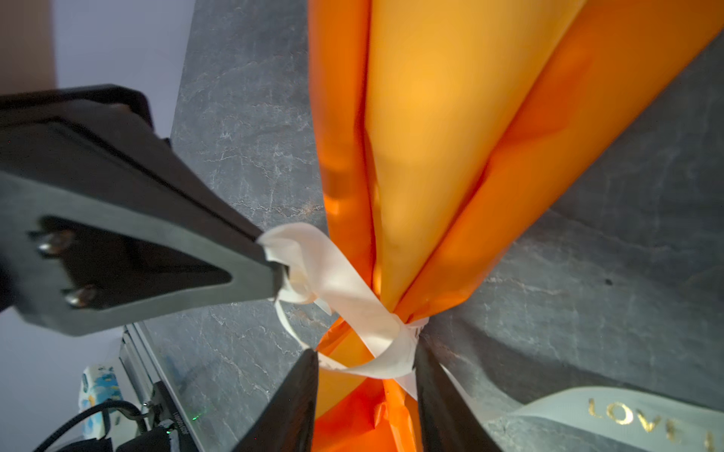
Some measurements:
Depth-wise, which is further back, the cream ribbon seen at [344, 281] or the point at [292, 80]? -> the point at [292, 80]
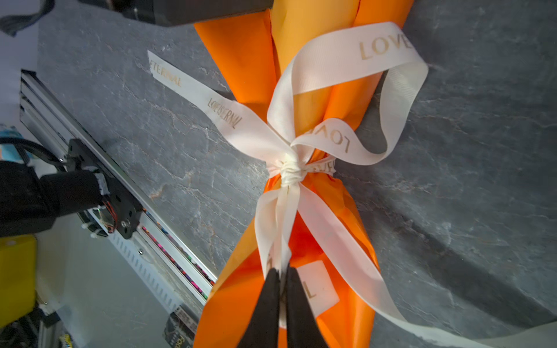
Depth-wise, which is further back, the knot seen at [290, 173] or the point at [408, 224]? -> the point at [408, 224]
